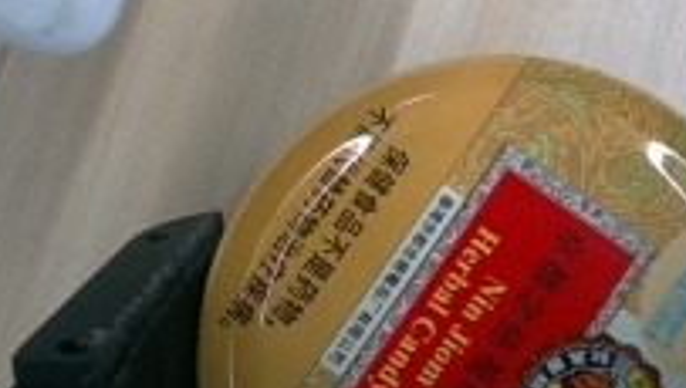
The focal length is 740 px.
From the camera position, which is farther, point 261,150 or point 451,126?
point 261,150

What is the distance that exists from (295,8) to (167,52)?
0.075 feet

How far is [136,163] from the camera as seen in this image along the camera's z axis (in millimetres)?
126

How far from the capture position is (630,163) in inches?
3.04

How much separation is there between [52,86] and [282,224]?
0.067 metres

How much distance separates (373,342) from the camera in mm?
78

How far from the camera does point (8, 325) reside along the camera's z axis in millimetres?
124

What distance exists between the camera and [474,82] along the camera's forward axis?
81 millimetres

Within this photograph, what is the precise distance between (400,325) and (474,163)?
0.063ft

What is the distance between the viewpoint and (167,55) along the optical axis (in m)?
0.128

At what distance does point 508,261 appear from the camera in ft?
0.254

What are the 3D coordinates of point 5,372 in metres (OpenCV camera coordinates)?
(-0.054, 0.029, 0.123)

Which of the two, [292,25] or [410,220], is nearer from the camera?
[410,220]

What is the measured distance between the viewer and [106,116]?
128 mm

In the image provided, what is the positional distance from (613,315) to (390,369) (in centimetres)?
2.5

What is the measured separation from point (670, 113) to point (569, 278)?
0.86 inches

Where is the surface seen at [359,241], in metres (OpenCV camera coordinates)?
(0.002, 0.005, 0.080)

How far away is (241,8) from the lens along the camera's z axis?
12.9 centimetres

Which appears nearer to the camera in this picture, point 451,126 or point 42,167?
point 451,126

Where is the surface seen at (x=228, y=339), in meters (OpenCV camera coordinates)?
(-0.012, 0.016, 0.081)

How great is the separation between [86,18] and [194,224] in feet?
0.100
